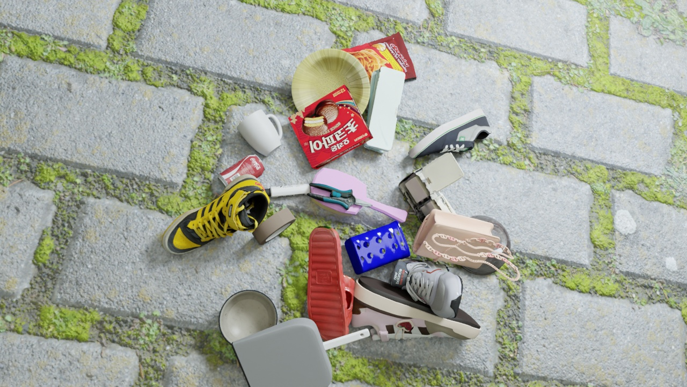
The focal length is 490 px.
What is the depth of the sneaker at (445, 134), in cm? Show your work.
Edges: (409, 156), (488, 122)
True size across the view: about 20.9 cm
Size in pixels = sqrt((488 - 409)^2 + (156 - 122)^2) = 86 px
Depth = focal length * true size / size in pixels = 490 * 20.9 / 86 = 119.1 cm
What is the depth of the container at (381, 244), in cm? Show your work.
Edges: (349, 258), (405, 237)
True size across the view: about 13.2 cm
Size in pixels = sqrt((405 - 349)^2 + (258 - 237)^2) = 60 px
Depth = focal length * true size / size in pixels = 490 * 13.2 / 60 = 107.8 cm
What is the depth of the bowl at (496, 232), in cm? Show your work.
Edges: (492, 217), (481, 275)
True size across the view: about 13.7 cm
Size in pixels = sqrt((492 - 481)^2 + (275 - 217)^2) = 59 px
Depth = focal length * true size / size in pixels = 490 * 13.7 / 59 = 113.8 cm
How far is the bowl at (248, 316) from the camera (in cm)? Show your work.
Edges: (218, 325), (273, 302)
True size across the view: about 12.1 cm
Size in pixels = sqrt((273 - 218)^2 + (325 - 302)^2) = 60 px
Depth = focal length * true size / size in pixels = 490 * 12.1 / 60 = 98.8 cm
